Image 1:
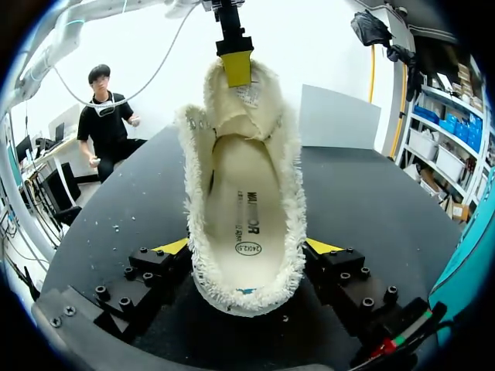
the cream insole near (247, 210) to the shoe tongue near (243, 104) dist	3.9 in
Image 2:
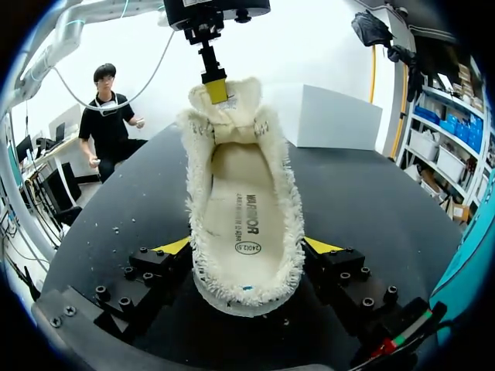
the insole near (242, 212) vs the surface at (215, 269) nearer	The surface at (215, 269)
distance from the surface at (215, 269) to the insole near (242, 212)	2.4 in
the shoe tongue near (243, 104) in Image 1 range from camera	5.8 in
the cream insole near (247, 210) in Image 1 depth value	5.1 in
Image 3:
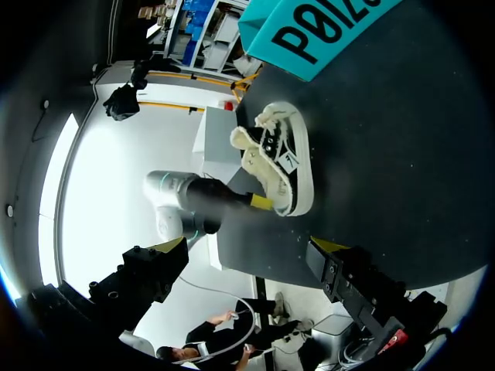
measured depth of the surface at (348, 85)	8.1 in
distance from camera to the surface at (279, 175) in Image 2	4.4 in
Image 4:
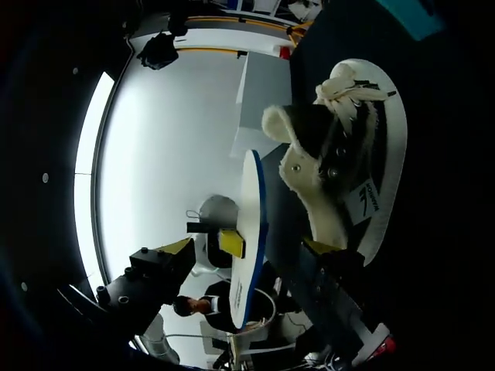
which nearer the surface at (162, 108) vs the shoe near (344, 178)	The shoe near (344, 178)
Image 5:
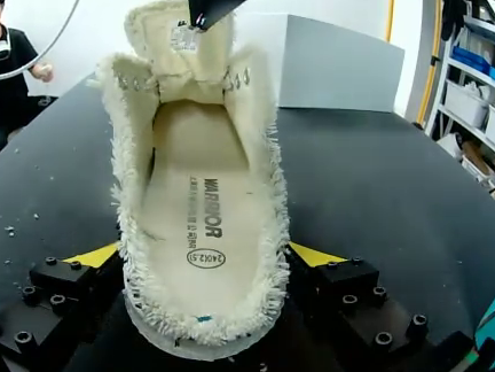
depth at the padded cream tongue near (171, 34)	5.7 in
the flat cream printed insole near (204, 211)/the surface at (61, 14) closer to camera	The flat cream printed insole near (204, 211)
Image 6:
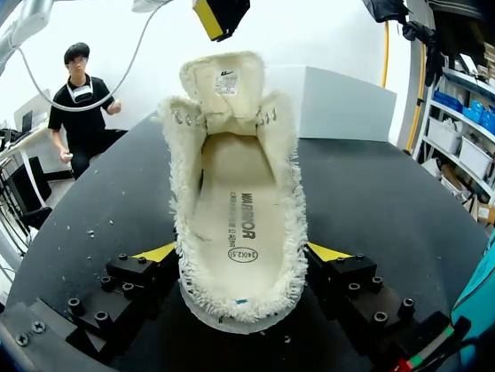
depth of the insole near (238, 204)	5.5 in
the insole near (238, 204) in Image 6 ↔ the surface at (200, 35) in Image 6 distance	54.5 in
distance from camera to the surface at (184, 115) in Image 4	60.9 in
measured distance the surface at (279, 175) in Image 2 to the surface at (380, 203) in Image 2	7.3 in
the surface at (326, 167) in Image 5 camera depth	9.1 in
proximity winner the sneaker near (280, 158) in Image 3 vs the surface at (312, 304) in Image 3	The sneaker near (280, 158) in Image 3
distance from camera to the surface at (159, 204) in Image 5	5.0 in
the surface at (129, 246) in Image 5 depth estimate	3.2 in
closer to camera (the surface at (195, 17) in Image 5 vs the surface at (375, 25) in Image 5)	The surface at (195, 17) in Image 5
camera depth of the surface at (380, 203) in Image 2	7.0 in
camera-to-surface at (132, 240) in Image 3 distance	50.6 in
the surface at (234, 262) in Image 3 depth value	24.1 in
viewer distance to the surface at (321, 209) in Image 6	6.9 in
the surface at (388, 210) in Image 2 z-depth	6.5 in
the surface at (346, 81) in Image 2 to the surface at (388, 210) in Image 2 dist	67.2 in
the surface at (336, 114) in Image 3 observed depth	9.4 in
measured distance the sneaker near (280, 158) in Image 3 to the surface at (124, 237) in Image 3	69.0 in
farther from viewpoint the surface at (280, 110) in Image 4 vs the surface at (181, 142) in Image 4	The surface at (181, 142) in Image 4
